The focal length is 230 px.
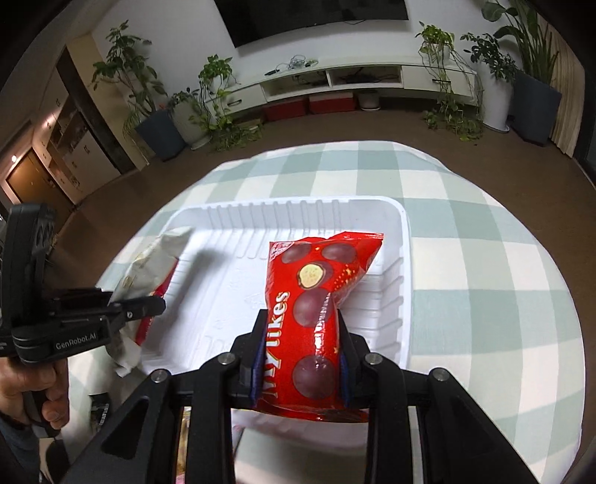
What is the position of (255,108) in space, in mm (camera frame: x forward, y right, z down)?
(1558, -352, -1229)

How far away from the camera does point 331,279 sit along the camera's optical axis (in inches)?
4.09

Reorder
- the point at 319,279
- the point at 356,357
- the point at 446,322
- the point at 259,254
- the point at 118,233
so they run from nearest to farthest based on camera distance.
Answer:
the point at 356,357, the point at 319,279, the point at 446,322, the point at 259,254, the point at 118,233

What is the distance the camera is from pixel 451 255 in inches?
6.53

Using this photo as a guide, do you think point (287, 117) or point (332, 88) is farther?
point (287, 117)

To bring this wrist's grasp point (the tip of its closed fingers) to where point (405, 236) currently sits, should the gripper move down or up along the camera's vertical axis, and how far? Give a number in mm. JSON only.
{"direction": "up", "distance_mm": 53}

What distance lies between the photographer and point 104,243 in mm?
1444

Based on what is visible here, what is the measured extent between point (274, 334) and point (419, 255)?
0.143 m

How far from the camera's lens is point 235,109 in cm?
142.8

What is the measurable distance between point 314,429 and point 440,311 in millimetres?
123

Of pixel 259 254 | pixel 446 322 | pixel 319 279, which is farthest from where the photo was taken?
pixel 259 254

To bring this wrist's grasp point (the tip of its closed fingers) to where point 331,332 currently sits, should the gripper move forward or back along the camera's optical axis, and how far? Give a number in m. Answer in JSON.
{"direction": "back", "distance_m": 0.039}

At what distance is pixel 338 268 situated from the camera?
10.8 centimetres

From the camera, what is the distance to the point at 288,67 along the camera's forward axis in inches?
49.17

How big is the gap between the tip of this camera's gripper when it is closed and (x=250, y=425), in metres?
0.092

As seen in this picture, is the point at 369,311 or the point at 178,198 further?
the point at 178,198

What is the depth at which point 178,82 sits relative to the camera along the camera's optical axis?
1357 mm

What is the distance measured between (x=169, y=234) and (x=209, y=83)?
1.851 meters

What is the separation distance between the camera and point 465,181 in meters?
0.210

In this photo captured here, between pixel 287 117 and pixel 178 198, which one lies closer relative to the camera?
pixel 178 198

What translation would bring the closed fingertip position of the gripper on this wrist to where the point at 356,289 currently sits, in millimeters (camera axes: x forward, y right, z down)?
(52, 46, -12)

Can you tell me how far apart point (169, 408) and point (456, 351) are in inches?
6.72

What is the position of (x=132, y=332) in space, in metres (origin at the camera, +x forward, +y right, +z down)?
(0.150, -0.143, 0.064)

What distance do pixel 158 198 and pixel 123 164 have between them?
1.558m

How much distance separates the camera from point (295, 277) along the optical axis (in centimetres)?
11.0

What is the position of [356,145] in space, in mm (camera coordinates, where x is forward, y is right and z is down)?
(300, 85, -167)

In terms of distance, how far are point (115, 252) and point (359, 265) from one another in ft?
5.961
